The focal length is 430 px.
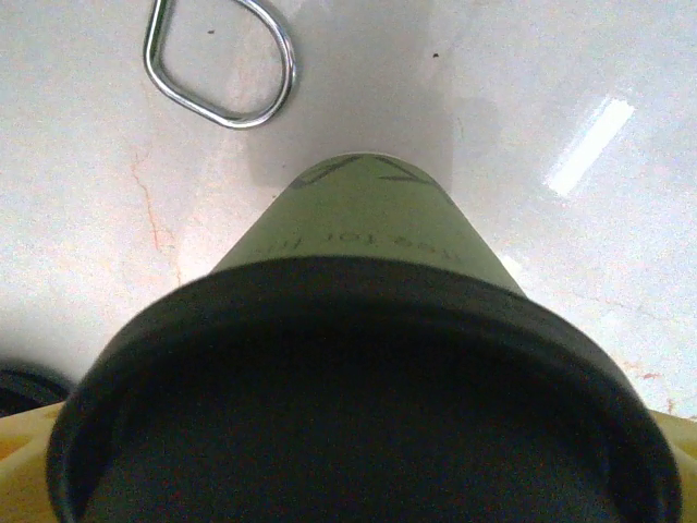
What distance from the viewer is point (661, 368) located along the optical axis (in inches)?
7.11

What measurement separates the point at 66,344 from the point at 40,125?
3.98 inches

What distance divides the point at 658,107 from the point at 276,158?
0.402 feet

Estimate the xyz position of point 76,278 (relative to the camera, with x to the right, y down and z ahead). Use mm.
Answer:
(-112, 7, 177)

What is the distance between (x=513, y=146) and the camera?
140mm

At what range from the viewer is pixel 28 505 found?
2.53 inches

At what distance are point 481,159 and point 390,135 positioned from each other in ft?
0.10

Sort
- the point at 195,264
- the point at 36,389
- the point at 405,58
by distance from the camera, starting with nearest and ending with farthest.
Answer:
the point at 405,58 → the point at 195,264 → the point at 36,389

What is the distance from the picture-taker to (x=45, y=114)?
0.14 metres

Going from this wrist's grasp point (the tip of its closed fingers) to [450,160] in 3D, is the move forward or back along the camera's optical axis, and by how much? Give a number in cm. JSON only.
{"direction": "forward", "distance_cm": 5.0}

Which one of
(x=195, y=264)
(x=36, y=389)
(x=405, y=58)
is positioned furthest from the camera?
(x=36, y=389)

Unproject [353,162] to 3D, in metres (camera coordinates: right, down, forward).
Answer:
(0.002, -0.030, 0.132)

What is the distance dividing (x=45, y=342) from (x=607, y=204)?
242 millimetres

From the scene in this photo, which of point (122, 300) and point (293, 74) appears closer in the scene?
point (293, 74)

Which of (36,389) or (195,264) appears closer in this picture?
(195,264)

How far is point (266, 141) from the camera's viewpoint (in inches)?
5.68

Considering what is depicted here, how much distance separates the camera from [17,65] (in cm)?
13.7

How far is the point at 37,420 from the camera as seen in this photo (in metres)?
0.08

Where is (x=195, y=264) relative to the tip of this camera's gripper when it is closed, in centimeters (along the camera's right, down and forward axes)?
(-6.1, -3.3, 7.6)

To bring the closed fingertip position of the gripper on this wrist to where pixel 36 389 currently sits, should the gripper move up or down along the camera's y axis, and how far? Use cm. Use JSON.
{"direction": "down", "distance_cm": 2.5}

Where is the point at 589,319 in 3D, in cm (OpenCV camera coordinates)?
(9.8, 2.3, 17.1)

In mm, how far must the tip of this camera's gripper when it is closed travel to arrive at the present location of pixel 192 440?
48

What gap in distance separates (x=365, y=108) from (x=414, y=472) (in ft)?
0.38

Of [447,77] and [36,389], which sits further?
[36,389]

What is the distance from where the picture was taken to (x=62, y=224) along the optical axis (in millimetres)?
165

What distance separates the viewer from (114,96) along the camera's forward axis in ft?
0.46

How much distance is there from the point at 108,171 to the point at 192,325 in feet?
0.43
